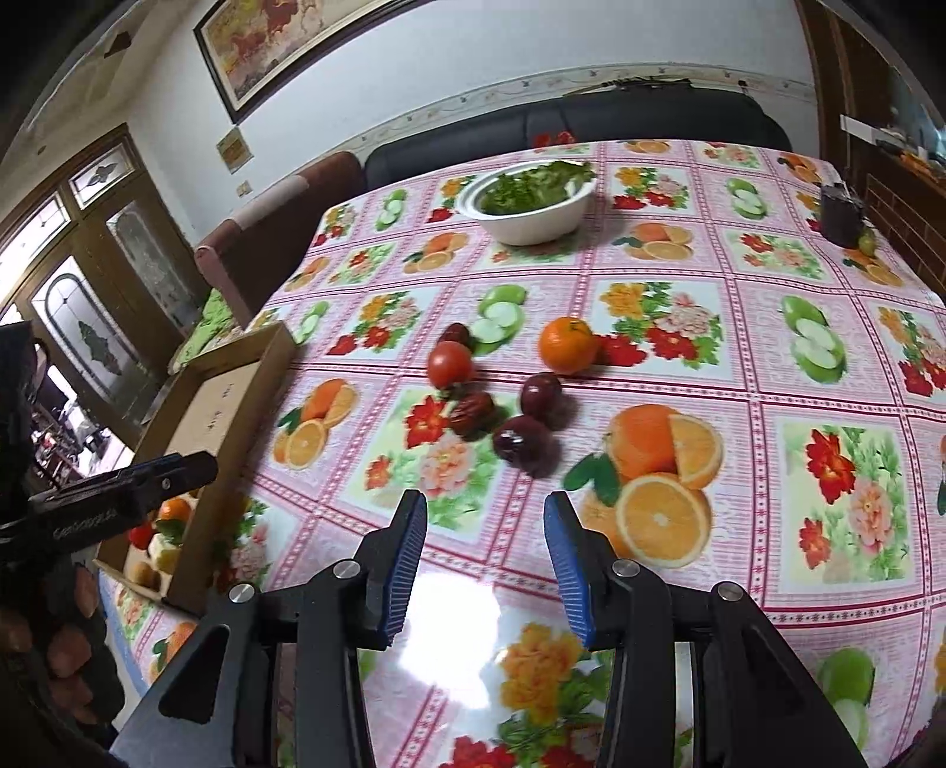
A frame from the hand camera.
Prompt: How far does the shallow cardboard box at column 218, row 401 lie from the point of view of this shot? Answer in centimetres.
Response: ~34.0 centimetres

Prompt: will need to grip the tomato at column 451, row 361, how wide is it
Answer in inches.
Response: ~1.1 inches

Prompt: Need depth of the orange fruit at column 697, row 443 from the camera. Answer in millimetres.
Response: ~163 millimetres

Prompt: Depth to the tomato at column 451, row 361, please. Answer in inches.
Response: ~8.8 inches

